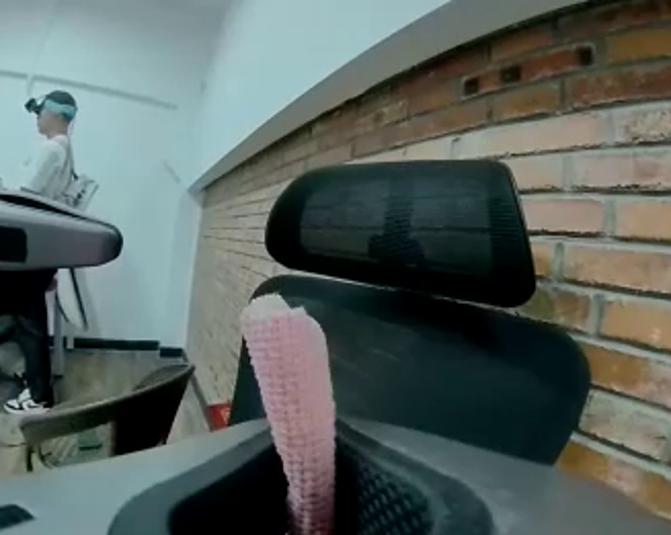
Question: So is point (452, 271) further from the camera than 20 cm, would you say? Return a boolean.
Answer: True

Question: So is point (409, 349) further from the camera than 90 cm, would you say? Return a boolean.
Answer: False

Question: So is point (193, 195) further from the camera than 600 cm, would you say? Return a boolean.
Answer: False

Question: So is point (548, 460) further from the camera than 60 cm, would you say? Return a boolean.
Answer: False

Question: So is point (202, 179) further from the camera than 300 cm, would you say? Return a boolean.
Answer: False

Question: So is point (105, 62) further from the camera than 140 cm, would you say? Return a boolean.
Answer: True

